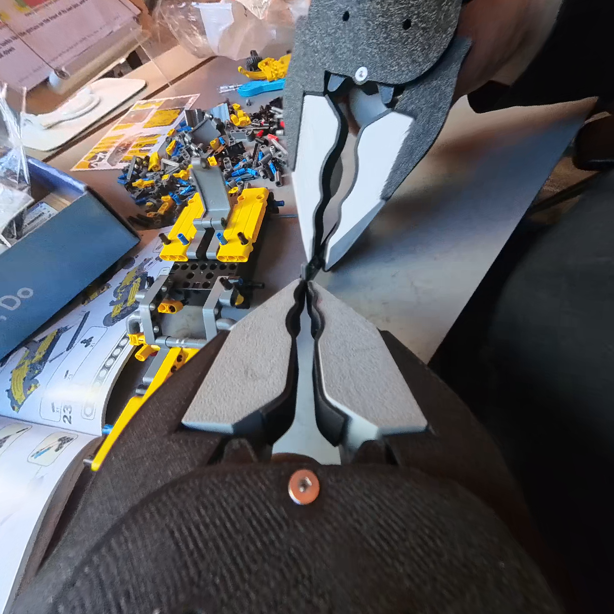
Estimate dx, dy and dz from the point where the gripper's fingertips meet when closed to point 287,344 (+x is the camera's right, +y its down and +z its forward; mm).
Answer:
(-6, 28, -62)

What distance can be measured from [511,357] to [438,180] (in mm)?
172

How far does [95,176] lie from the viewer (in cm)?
34.4

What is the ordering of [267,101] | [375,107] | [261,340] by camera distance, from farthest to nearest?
[267,101] → [375,107] → [261,340]

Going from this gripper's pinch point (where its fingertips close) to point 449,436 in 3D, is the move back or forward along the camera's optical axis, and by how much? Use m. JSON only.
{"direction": "back", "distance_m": 0.090}

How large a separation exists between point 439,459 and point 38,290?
27.6 cm

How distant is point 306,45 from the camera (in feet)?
0.46

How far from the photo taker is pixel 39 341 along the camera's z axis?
205 mm

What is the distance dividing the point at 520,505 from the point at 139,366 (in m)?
0.22

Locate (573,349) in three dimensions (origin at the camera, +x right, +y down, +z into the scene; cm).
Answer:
(10.7, 1.7, 10.3)

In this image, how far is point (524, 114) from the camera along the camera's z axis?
250mm

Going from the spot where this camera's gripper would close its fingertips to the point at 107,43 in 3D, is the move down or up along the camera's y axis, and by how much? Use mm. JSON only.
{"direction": "up", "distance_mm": 371}

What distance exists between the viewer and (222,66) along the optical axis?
1.505 ft

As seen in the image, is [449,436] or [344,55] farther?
[344,55]

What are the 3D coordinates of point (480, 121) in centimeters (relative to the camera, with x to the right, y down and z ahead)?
(17.3, -18.6, 25.8)

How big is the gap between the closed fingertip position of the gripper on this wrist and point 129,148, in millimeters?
390

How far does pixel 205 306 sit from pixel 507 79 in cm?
25.8

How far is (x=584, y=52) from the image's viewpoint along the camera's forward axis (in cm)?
17.0

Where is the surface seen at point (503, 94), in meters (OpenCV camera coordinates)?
(0.149, -0.161, 0.195)

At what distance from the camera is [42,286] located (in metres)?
0.20

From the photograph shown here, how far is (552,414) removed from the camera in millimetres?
103

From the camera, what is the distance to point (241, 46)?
0.42m

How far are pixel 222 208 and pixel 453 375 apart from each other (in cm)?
20.2

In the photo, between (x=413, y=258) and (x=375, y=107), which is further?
(x=413, y=258)

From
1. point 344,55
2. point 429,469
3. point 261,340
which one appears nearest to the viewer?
point 429,469

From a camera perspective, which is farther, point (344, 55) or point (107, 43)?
point (107, 43)

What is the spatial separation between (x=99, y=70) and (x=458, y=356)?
59.2cm
